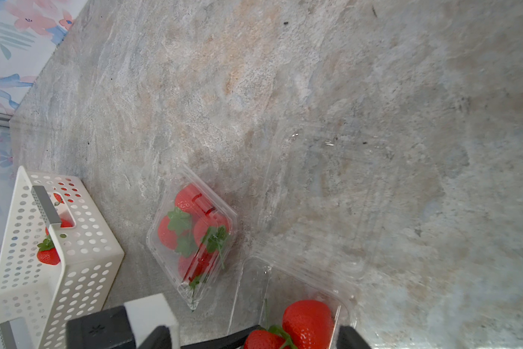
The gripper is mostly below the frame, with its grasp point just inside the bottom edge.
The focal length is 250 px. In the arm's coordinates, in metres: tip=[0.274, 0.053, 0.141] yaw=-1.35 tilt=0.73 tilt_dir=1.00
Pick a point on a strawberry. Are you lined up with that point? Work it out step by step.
Strawberry: pixel (307, 321)
Spot straight below the gripper: (345, 268)
Gap right in the picture: about -0.020 m
Gap up in the picture: about -0.034 m
Picture right, in the arm's axes = (cos(yaw), sin(yaw)) = (cos(-1.35), sin(-1.35)) = (0.219, -0.976)
Picture up, in the arm's axes = (-sin(yaw), cos(yaw)) = (0.976, 0.219)
Move = gap right * picture right + gap up * picture up = -0.020 * (0.219, -0.976) + (-0.034) * (0.976, 0.219) = (-0.038, 0.012) m
Goal = tip + move = (0.274, 0.053) + (-0.038, 0.012) = (0.236, 0.065) m
Length of the move = sqrt((-0.038)^2 + 0.012^2) = 0.040 m
Lined up (within 0.02 m)? 0.040 >= 0.02, so no
